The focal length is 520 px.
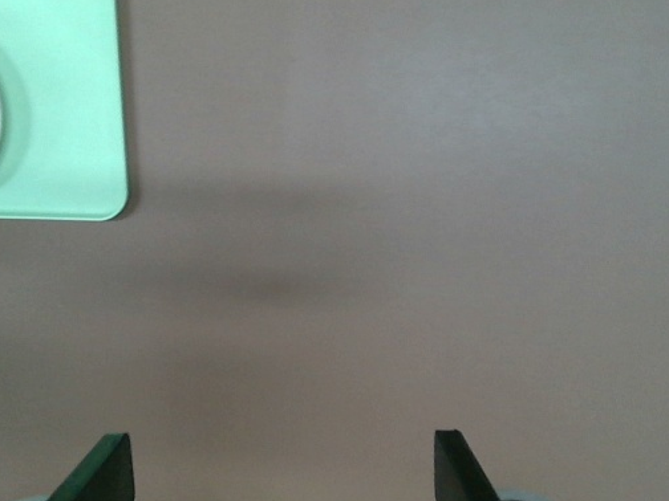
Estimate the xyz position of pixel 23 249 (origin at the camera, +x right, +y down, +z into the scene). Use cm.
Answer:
(-36.7, -0.1, 59.0)

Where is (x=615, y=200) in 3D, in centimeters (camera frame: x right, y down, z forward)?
(28.5, -5.1, 52.8)

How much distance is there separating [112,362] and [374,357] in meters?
0.316

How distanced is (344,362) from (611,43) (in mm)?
424

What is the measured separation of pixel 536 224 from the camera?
539mm

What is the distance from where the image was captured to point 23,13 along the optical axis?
1.737ft

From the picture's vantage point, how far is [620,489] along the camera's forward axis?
59.5cm

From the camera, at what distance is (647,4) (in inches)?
19.21

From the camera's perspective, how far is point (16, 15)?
0.530 m

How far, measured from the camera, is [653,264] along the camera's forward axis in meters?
0.538

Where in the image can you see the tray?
[61, 92]

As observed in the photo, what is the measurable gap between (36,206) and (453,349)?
499mm

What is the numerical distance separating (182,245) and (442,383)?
13.09 inches

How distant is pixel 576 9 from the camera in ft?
1.618

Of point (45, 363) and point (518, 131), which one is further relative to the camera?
point (45, 363)

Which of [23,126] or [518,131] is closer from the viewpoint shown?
[518,131]

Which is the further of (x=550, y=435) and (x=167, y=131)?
(x=550, y=435)

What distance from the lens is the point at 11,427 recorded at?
0.642 meters
